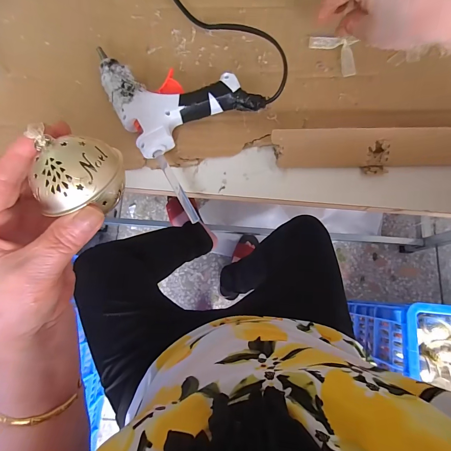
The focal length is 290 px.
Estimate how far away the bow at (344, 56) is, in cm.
28.7
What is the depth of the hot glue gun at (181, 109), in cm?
27.1
